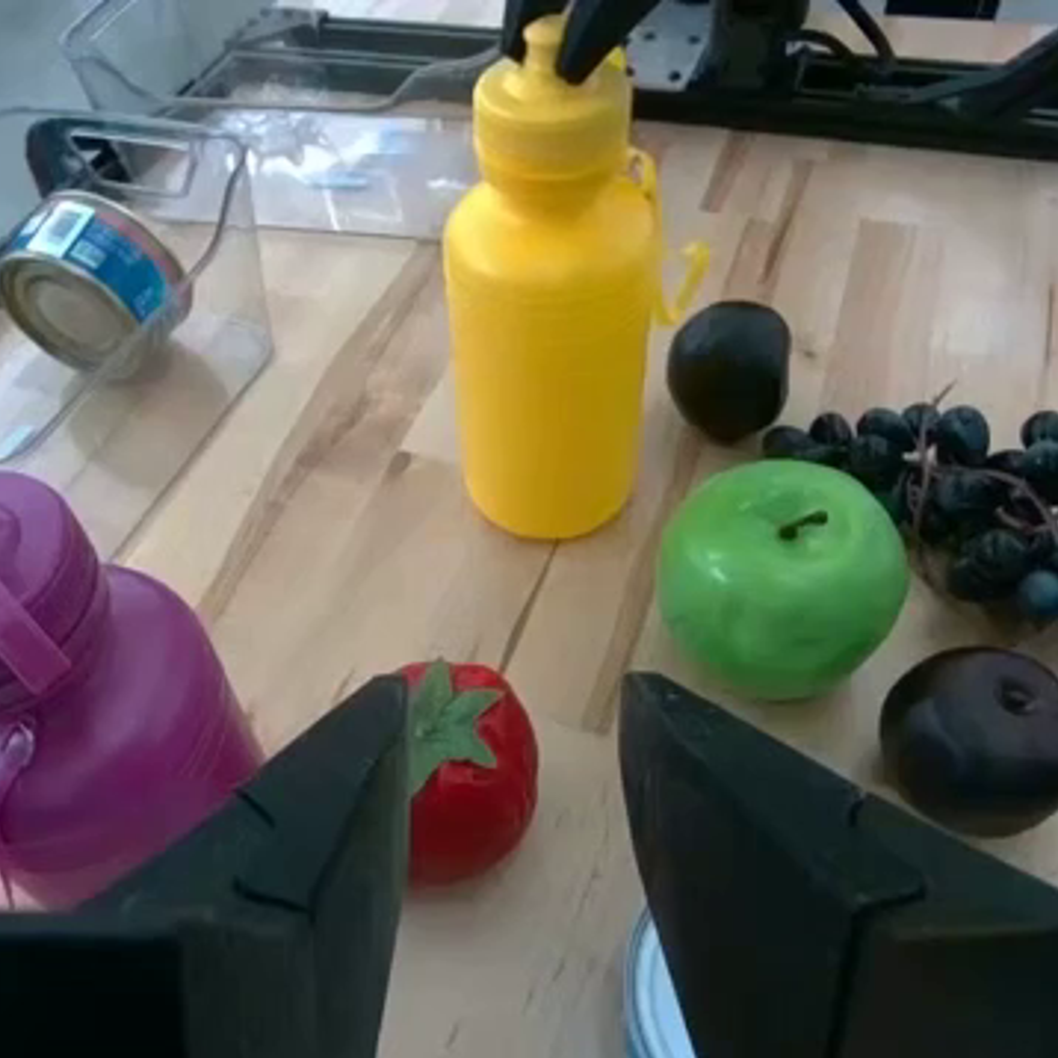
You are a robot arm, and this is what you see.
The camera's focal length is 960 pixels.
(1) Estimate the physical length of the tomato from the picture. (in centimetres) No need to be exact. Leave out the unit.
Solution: 6
